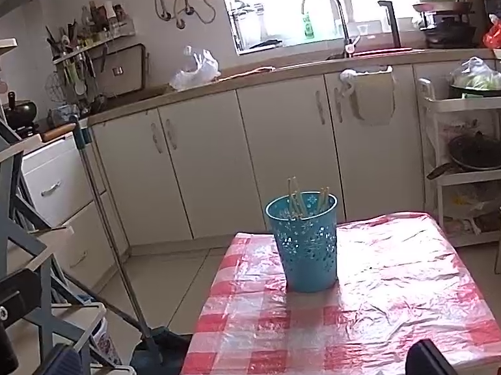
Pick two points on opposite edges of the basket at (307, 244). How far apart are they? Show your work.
Physical size ≈ 10.8 cm
Opposite edges: (276, 244), (336, 244)
Size in the image = 336 - 276 = 60 px
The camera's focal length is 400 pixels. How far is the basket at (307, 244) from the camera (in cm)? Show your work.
Distance = focal length × physical size / size in the image = 400 × 10.8 / 60 = 72.0 cm
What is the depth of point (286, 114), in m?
1.58
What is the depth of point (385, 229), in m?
0.86
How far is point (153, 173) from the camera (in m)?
1.83
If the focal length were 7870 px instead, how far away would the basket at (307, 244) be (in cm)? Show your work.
Distance = focal length × physical size / size in the image = 7870 × 10.8 / 60 = 1416.6 cm
